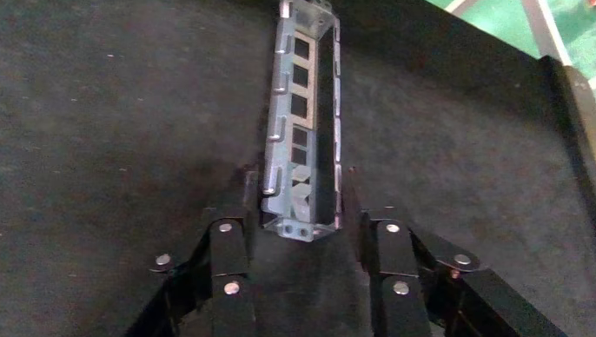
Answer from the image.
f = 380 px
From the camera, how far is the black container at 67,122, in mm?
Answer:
149 mm
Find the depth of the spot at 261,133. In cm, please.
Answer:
19 cm
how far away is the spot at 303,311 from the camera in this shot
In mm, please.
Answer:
167 mm
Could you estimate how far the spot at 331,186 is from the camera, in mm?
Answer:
185 mm
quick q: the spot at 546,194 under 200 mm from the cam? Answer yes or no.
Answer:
no
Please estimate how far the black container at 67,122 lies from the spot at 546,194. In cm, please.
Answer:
32 cm
